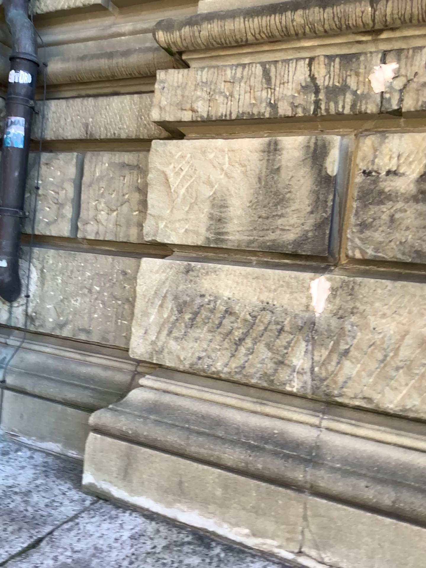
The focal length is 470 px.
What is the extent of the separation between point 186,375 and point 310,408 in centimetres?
55

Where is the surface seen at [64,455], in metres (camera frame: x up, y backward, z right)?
(-0.85, -2.25, -0.71)

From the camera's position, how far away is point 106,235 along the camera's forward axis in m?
2.32

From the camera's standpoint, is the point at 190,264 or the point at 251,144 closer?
the point at 251,144

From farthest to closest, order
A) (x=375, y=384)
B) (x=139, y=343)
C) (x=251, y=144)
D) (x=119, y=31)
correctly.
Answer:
(x=119, y=31)
(x=139, y=343)
(x=251, y=144)
(x=375, y=384)

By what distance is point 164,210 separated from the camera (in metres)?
2.00

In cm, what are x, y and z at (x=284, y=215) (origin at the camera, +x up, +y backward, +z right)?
(24, -178, 27)

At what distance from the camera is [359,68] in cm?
166

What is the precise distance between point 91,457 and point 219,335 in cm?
75

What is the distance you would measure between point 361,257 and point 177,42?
3.83ft

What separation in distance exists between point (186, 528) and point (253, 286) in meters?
0.94

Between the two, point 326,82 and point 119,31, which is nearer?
point 326,82

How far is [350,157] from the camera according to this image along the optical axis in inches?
68.8

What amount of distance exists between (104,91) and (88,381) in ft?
4.84

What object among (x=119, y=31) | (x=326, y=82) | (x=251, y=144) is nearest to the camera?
(x=326, y=82)

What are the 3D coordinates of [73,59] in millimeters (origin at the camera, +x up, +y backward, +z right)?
(1187, -2561, -757)

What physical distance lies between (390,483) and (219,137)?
146 centimetres

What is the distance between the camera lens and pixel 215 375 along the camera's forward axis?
1913 millimetres

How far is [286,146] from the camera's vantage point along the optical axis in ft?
5.85

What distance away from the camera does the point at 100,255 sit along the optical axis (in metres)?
2.36

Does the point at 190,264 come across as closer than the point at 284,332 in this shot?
No

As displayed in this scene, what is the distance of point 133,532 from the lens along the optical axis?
5.56 feet

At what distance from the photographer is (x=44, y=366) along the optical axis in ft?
8.09
